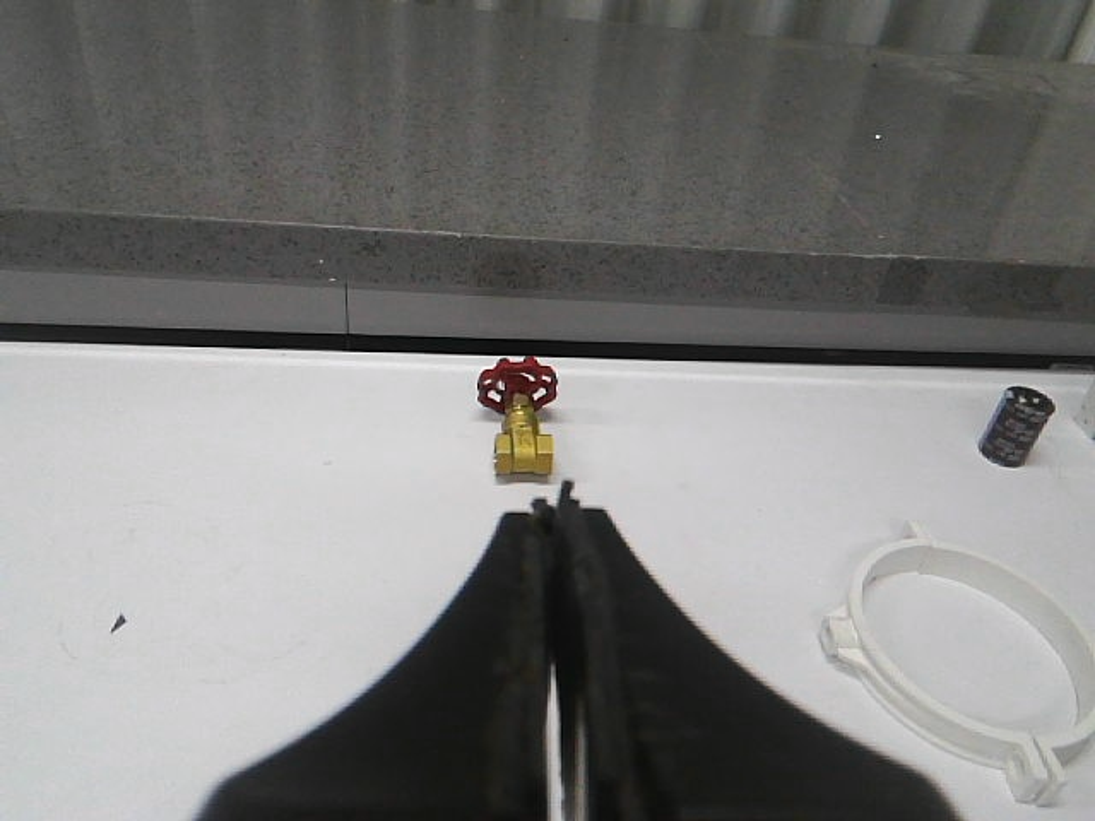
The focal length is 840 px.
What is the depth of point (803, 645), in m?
0.424
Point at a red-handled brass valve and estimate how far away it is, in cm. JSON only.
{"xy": [515, 389], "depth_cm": 53.2}
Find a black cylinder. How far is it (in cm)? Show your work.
Location: (1023, 409)
Edges: (997, 464), (1034, 390)
Apparent span = √((1034 - 997)² + (464 - 390)²) = 83 px
Actual span ≈ 5.4 cm
Distance from the camera = focal length · actual span / apparent span = 840 · 5.4 / 83 = 54.7 cm
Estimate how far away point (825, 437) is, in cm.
56.8
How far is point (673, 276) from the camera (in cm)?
57.7
